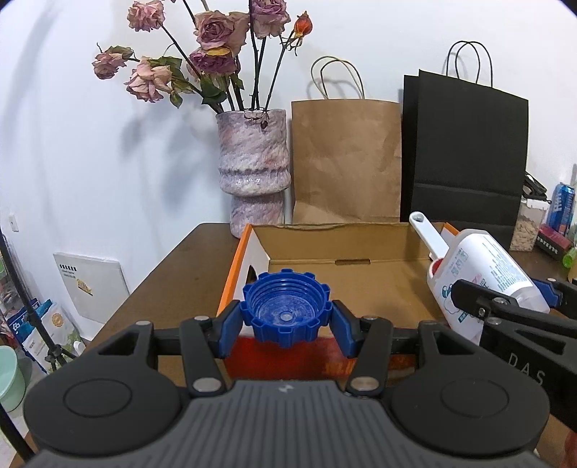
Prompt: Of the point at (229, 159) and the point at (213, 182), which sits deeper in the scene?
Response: the point at (213, 182)

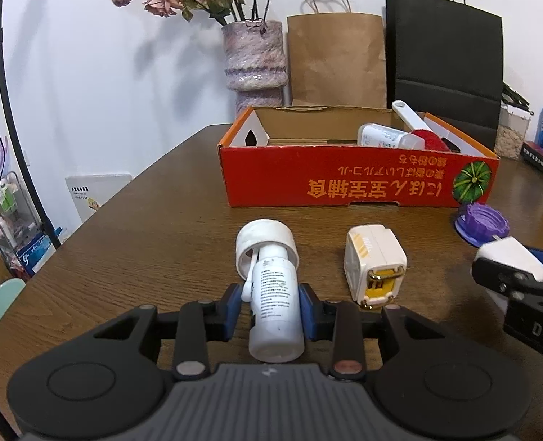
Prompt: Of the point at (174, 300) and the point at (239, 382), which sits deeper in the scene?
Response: the point at (174, 300)

